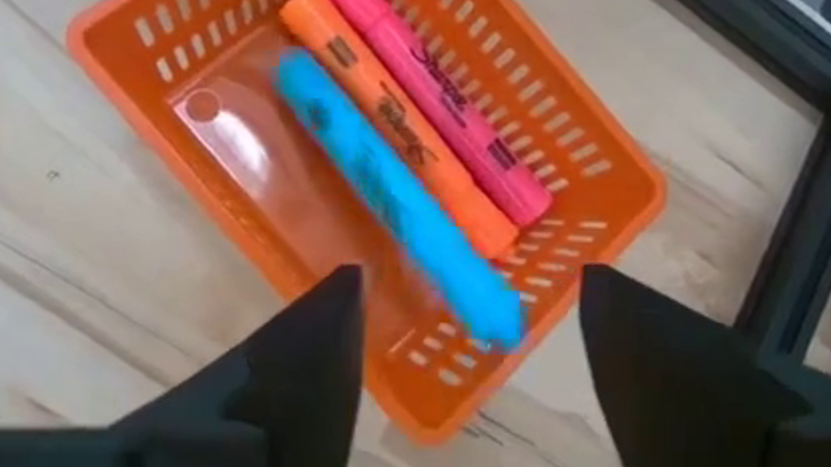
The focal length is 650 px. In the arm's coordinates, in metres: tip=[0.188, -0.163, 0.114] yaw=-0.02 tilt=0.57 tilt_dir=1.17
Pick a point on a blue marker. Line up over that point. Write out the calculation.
Blue marker: pixel (398, 201)
Spot straight below the gripper: (353, 281)
Gap right in the image: about 0.007 m
Gap up in the image: about 0.024 m
Image right, in the arm's axes = (cos(yaw), sin(yaw)) = (cos(-0.02), sin(-0.02)) = (1.000, -0.020)
Image up, in the arm's axes = (-sin(yaw), cos(yaw)) = (0.020, 1.000)
Move = gap right * image right + gap up * image up = 0.007 * (1.000, -0.020) + 0.024 * (0.020, 1.000) = (0.007, 0.024) m
Goal = tip + move = (0.188, -0.163) + (0.007, 0.024) = (0.195, -0.139) m
Length of the move = sqrt(0.007^2 + 0.024^2) = 0.025 m
Lined up already (within 0.02 m)? 0.025 >= 0.02, so no
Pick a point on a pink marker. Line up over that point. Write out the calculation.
Pink marker: pixel (438, 101)
Spot straight below the gripper: (353, 281)
Gap right in the image: about 0.028 m
Gap up in the image: about 0.066 m
Image right, in the arm's axes = (cos(yaw), sin(yaw)) = (cos(-0.02), sin(-0.02)) = (1.000, -0.020)
Image up, in the arm's axes = (-sin(yaw), cos(yaw)) = (0.020, 1.000)
Move = gap right * image right + gap up * image up = 0.028 * (1.000, -0.020) + 0.066 * (0.020, 1.000) = (0.029, 0.065) m
Goal = tip + move = (0.188, -0.163) + (0.029, 0.065) = (0.217, -0.098) m
Length of the move = sqrt(0.029^2 + 0.065^2) = 0.071 m
Lined up already (within 0.02 m)? 0.071 >= 0.02, so no
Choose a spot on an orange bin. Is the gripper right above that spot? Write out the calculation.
Orange bin: pixel (167, 11)
Spot straight below the gripper: (353, 281)
Gap right in the image: about -0.064 m
Gap up in the image: about 0.080 m
Image right, in the arm's axes = (cos(yaw), sin(yaw)) = (cos(-0.02), sin(-0.02)) = (1.000, -0.020)
Image up, in the arm's axes = (-sin(yaw), cos(yaw)) = (0.020, 1.000)
Move = gap right * image right + gap up * image up = -0.064 * (1.000, -0.020) + 0.080 * (0.020, 1.000) = (-0.062, 0.081) m
Goal = tip + move = (0.188, -0.163) + (-0.062, 0.081) = (0.126, -0.082) m
Length of the move = sqrt((-0.062)^2 + 0.081^2) = 0.102 m
Lined up (within 0.02 m)? 0.102 >= 0.02, so no
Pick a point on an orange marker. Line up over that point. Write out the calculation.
Orange marker: pixel (376, 111)
Spot straight below the gripper: (353, 281)
Gap right in the image: about 0.005 m
Gap up in the image: about 0.060 m
Image right, in the arm's axes = (cos(yaw), sin(yaw)) = (cos(-0.02), sin(-0.02)) = (1.000, -0.020)
Image up, in the arm's axes = (-sin(yaw), cos(yaw)) = (0.020, 1.000)
Move = gap right * image right + gap up * image up = 0.005 * (1.000, -0.020) + 0.060 * (0.020, 1.000) = (0.006, 0.060) m
Goal = tip + move = (0.188, -0.163) + (0.006, 0.060) = (0.194, -0.103) m
Length of the move = sqrt(0.006^2 + 0.060^2) = 0.060 m
Lined up already (within 0.02 m)? 0.060 >= 0.02, so no
